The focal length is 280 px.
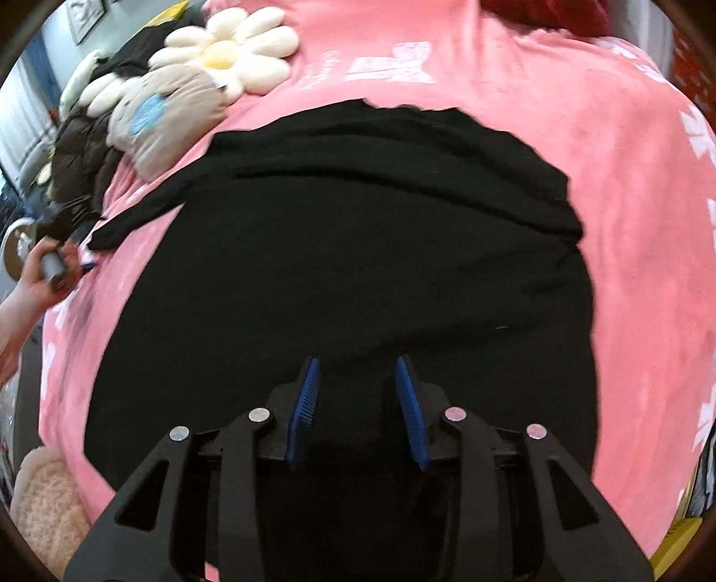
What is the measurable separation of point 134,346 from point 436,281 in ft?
0.78

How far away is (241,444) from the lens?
6.1 centimetres

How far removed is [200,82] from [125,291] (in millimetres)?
528

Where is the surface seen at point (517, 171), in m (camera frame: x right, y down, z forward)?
(0.166, -0.122, 0.229)

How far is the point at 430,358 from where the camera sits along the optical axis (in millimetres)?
146

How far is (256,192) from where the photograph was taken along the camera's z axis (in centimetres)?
23.8

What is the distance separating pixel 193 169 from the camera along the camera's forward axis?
0.31 m

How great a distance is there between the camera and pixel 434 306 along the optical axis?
0.16 metres

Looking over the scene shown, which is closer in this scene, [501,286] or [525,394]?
[525,394]

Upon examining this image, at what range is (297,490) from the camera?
11.6 centimetres

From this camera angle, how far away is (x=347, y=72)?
556 millimetres

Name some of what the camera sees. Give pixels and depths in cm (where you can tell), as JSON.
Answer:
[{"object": "black garment", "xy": [349, 251], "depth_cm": 18.8}, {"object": "pink blanket", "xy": [636, 188]}, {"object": "fluffy mat", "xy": [45, 502]}, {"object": "daisy-shaped pillow", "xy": [233, 54]}]

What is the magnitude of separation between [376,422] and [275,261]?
12.8cm

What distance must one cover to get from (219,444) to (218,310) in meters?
0.13

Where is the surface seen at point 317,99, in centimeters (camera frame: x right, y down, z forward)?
(-7.5, -35.9, 42.4)

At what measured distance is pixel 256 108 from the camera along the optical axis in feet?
1.59

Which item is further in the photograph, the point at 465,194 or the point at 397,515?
the point at 465,194

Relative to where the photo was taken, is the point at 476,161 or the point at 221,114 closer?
the point at 476,161
